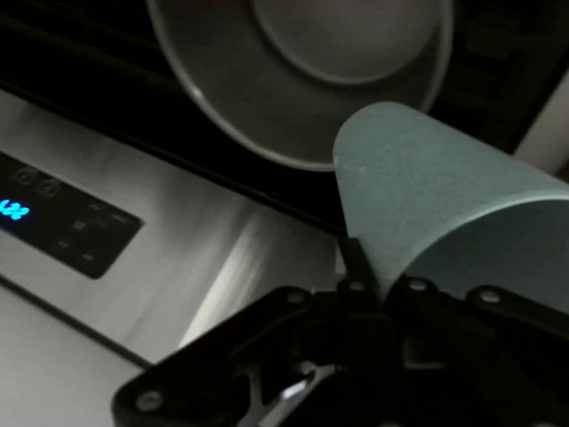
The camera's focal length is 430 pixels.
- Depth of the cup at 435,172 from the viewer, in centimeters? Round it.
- 15 centimeters
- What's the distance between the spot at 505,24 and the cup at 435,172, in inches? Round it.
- 8 inches
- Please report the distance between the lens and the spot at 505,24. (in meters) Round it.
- 0.29 meters
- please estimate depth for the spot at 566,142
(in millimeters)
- 354 millimeters
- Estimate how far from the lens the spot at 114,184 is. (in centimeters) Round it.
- 45 centimeters
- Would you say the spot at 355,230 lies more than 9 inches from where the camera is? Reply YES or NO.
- NO
